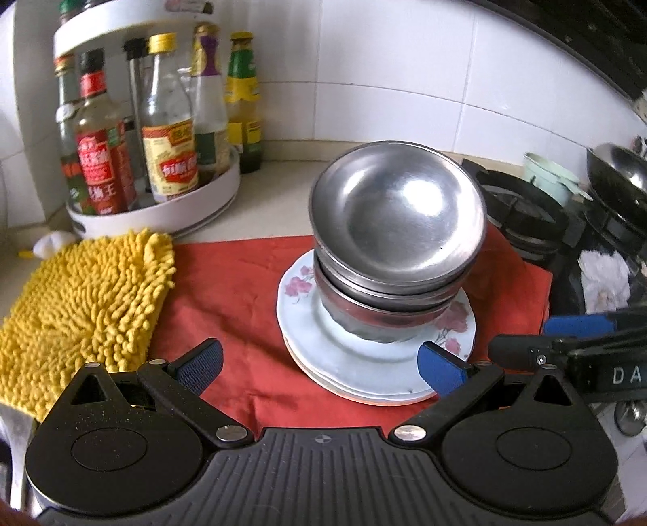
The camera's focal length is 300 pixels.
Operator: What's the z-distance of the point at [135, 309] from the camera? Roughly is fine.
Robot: The depth is 21cm.
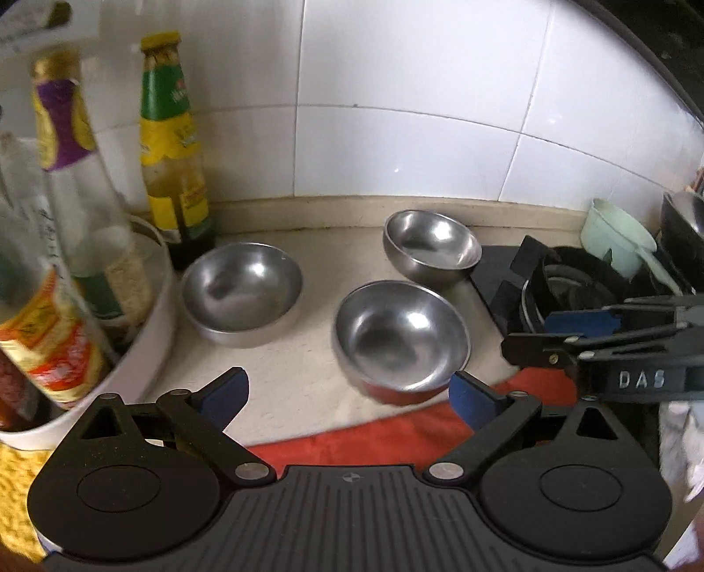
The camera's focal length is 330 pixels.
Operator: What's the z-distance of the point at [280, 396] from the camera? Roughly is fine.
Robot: The depth is 26cm.
